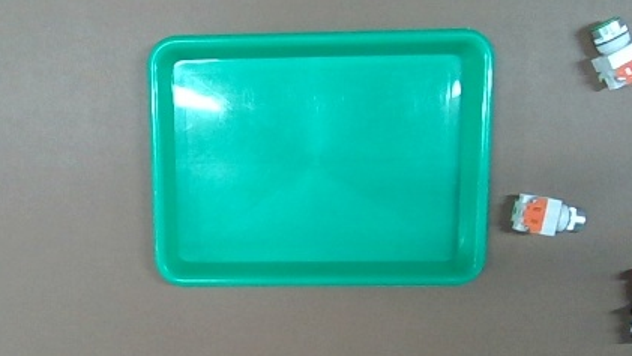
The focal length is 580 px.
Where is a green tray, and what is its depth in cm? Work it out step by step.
Position in the image: (320, 158)
Endpoints: (153, 157), (488, 157)
Size in pixels = 488 − 153 = 335 px
Actual size ≈ 33.3 cm
Depth = focal length × actual size ÷ size in pixels = 580 × 33.3 ÷ 335 = 57.7 cm
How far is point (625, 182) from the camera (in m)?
0.596
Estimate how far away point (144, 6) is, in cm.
59.1
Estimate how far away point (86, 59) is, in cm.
60.3
